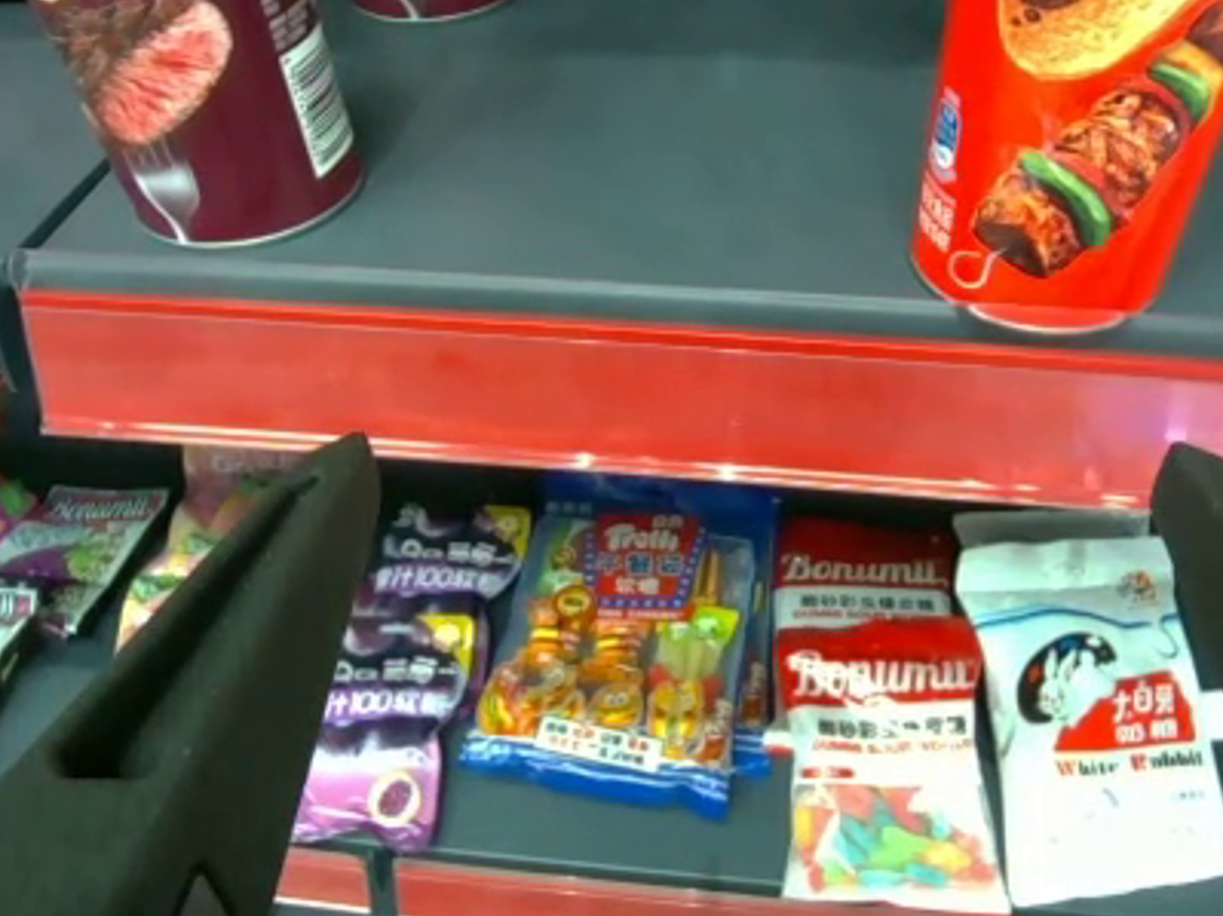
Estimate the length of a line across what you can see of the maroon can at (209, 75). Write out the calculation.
Physical size ~ 6.2 cm
Edges: (86, 111), (322, 44)
Size in pixels = sqrt((322 - 86)**2 + (111 - 44)**2) = 245 px
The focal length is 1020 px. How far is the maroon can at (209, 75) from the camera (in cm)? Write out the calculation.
Depth = focal length * physical size / size in pixels = 1020 * 6.2 / 245 = 25.8 cm
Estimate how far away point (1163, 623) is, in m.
0.600
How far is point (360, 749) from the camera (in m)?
0.603
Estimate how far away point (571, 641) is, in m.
0.623
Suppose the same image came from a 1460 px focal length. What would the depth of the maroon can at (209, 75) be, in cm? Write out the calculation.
Depth = focal length * physical size / size in pixels = 1460 * 6.2 / 245 = 36.9 cm
